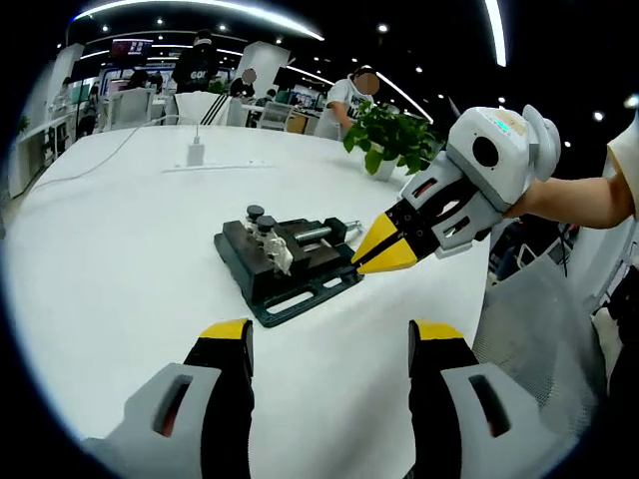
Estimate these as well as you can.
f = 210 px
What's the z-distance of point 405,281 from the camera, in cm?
around 29.8 centimetres
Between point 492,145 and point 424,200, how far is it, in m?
around 0.076 metres
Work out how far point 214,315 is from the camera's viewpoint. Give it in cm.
around 15.9 centimetres
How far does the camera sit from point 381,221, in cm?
around 17.1 centimetres
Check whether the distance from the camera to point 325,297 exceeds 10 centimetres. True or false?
true
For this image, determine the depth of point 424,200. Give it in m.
around 0.163 metres
